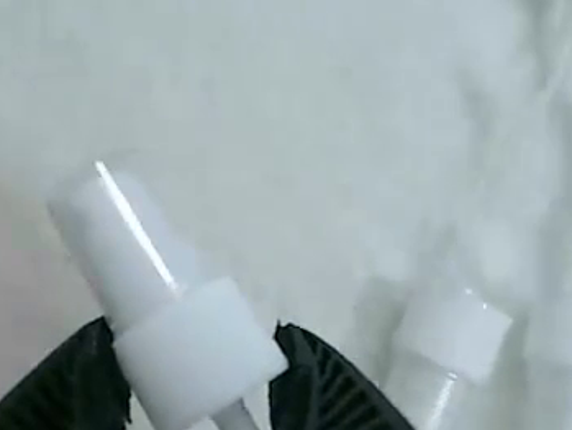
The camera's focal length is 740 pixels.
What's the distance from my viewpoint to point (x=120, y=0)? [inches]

8.1 inches

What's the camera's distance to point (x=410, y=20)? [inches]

8.0 inches

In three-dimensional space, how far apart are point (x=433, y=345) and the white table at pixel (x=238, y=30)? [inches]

3.8 inches

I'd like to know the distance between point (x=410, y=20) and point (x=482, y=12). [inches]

0.7 inches

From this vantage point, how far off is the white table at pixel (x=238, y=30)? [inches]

8.0 inches

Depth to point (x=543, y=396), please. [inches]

7.2 inches

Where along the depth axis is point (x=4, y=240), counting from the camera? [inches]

7.5 inches

